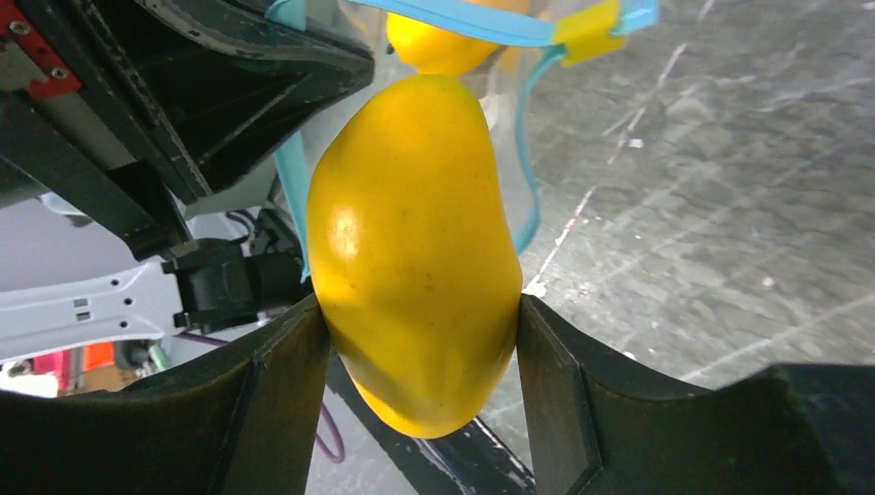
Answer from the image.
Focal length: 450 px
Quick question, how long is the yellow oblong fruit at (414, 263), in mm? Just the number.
98
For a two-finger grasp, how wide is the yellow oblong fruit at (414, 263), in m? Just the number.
0.054
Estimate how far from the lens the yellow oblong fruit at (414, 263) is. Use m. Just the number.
0.107
